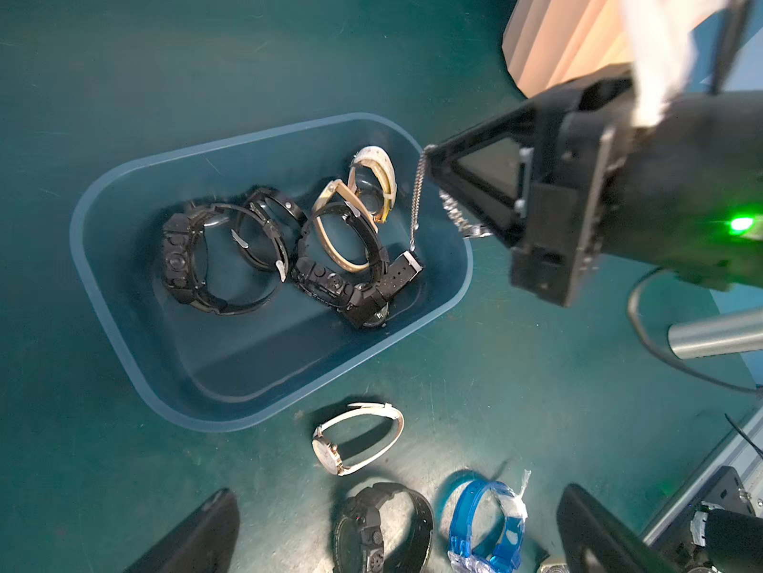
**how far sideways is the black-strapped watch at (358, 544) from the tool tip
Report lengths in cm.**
Left: 2.7 cm.

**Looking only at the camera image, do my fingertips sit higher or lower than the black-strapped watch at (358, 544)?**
Higher.

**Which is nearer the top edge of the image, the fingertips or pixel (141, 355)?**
Pixel (141, 355).

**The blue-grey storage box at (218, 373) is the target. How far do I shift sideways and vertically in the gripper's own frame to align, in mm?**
Left: 131 mm, then down: 59 mm.

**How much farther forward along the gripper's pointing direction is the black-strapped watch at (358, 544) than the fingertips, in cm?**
5.9 cm.

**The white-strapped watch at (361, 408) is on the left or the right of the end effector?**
Left.

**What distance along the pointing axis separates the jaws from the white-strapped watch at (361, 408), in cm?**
13.2 cm.

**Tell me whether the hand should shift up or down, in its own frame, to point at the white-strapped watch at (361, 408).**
Down.

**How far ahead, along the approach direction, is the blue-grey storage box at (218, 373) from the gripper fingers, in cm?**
12.3 cm.

